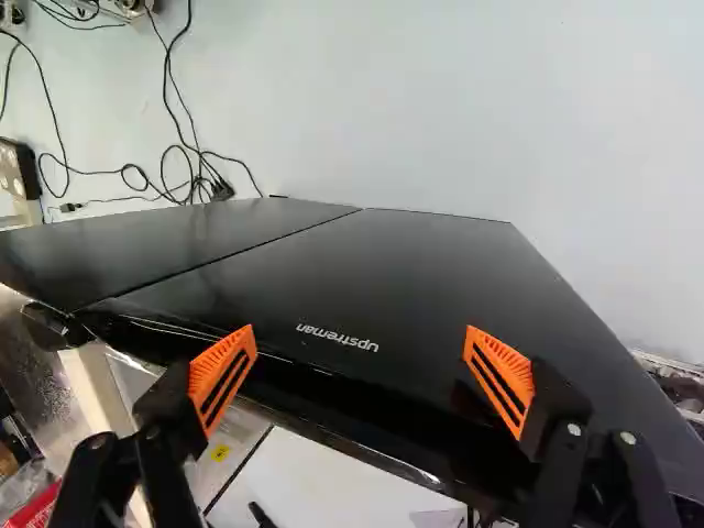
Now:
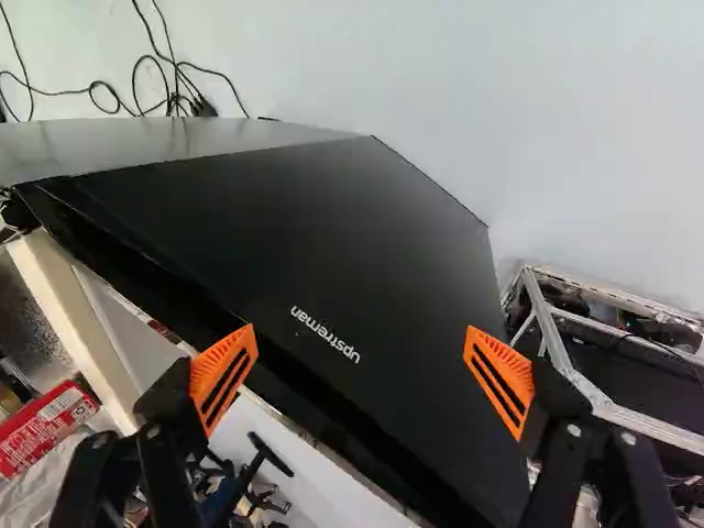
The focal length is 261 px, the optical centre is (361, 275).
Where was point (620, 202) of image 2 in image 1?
[605, 261]
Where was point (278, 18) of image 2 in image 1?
[288, 118]
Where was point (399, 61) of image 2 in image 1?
[390, 149]
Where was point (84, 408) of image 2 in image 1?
hidden
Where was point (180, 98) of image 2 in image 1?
[203, 180]
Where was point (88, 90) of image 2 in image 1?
[120, 171]
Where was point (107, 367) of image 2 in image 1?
hidden
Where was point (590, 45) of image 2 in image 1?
[554, 131]
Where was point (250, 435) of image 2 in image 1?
[251, 505]
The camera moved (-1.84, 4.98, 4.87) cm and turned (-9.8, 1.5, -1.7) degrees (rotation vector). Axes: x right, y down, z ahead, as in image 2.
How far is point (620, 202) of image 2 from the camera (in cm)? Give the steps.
Same point in image 1: (605, 261)
Lens distortion: too large to triangulate
Estimated depth ≈ 67.0 cm
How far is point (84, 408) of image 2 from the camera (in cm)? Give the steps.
Same point in image 1: hidden, so can't triangulate
Estimated depth ≈ 31.2 cm
